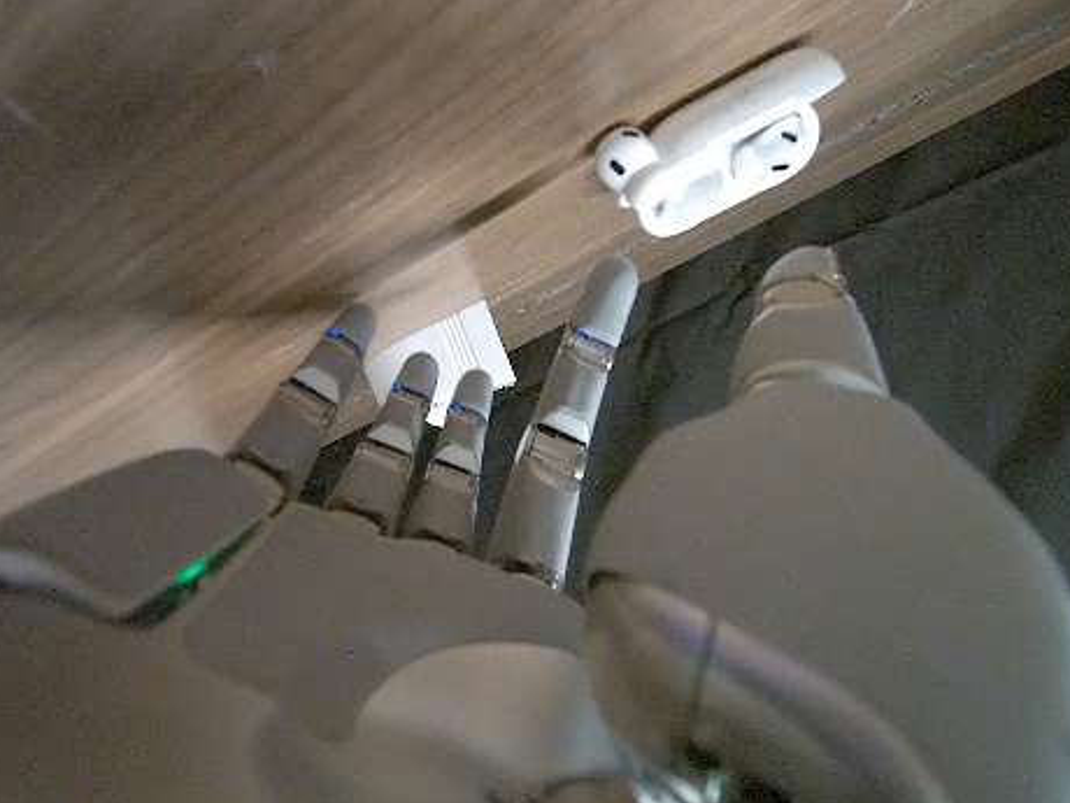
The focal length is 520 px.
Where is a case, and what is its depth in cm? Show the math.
Location: (724, 136)
Endpoints: (617, 195), (813, 106)
Span in the image = √((813 − 617)² + (195 − 106)²) = 215 px
Physical span ≈ 6.7 cm
Distance from the camera = focal length × physical span ÷ span in the image = 520 × 6.7 ÷ 215 = 16.2 cm
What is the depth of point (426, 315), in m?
0.263
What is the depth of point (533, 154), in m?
0.143
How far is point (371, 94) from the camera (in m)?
0.090
